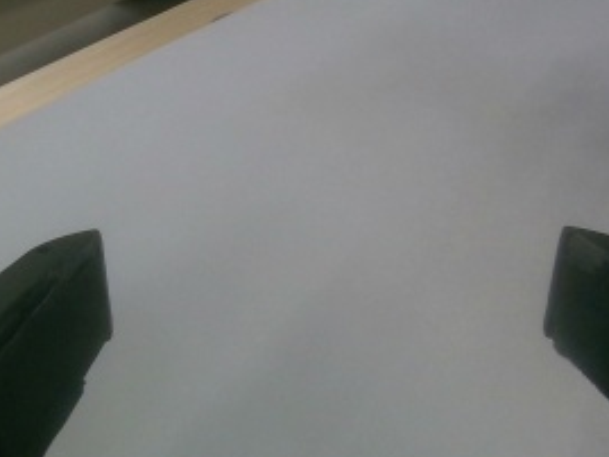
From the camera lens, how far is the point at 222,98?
14.55 inches

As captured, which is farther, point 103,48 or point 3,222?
point 103,48

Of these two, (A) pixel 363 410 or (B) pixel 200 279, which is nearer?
(A) pixel 363 410

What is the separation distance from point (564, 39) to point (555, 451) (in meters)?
0.343

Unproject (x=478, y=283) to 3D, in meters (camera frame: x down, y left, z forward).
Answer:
(0.028, -0.088, 0.255)

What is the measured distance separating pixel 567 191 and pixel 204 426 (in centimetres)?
24.1

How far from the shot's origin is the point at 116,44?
1.563 feet

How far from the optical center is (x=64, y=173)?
319mm

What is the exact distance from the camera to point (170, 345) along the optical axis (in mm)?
234

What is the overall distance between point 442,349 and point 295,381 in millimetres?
70

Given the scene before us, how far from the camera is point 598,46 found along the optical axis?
0.403 meters

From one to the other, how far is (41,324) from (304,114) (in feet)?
0.993

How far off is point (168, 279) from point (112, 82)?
211 mm

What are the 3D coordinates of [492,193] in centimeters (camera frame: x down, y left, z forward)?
(-2.1, -11.1, 29.7)

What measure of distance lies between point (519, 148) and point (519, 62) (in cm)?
10.8

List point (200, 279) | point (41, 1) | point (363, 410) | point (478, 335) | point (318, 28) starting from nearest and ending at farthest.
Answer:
point (363, 410) → point (478, 335) → point (200, 279) → point (318, 28) → point (41, 1)

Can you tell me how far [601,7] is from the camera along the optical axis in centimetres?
44.7

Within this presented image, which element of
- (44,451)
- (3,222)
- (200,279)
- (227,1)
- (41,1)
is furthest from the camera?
(41,1)

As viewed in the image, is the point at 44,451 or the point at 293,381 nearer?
the point at 44,451

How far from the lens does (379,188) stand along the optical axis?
0.989ft

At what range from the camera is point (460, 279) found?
0.844 ft

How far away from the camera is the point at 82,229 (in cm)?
28.5

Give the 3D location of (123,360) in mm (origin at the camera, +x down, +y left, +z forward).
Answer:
(63, 86, 229)
